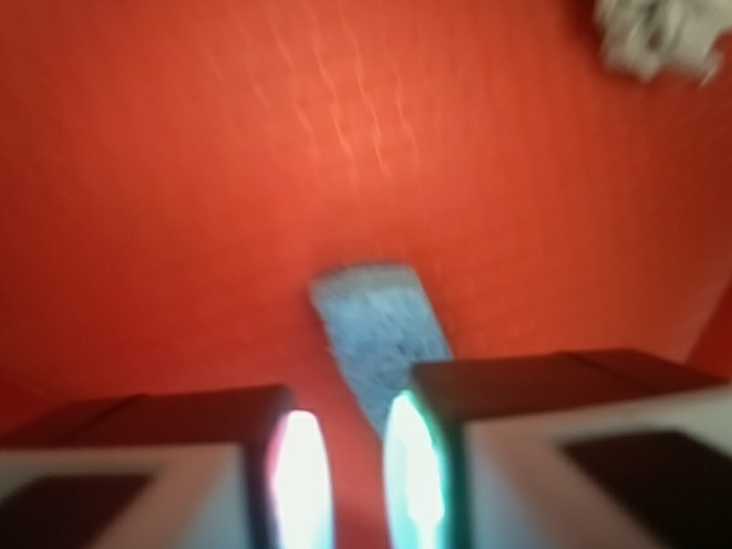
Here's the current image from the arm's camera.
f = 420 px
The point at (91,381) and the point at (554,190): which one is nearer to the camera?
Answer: The point at (91,381)
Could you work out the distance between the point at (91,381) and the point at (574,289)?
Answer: Around 14.8 centimeters
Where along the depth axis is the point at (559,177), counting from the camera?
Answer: Around 13.0 centimeters
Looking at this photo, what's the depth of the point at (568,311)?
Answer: Around 13.9 centimeters
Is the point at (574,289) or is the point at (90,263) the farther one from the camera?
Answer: The point at (574,289)
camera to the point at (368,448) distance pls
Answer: Around 13.3 centimeters
